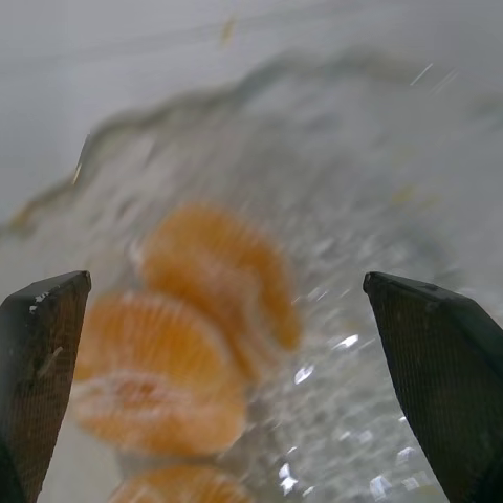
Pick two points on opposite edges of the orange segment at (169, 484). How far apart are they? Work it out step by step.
Actual span ≈ 3.9 cm
Edges: (123, 484), (239, 484)
Apparent span = 239 − 123 = 116 px
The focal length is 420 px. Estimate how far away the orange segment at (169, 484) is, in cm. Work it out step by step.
Depth = focal length × actual span / apparent span = 420 × 3.9 / 116 = 14.1 cm
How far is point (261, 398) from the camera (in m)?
0.144
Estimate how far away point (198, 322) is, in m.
0.138
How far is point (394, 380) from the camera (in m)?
0.086
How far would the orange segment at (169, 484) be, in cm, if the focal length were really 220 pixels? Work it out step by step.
Depth = focal length × actual span / apparent span = 220 × 3.9 / 116 = 7.4 cm
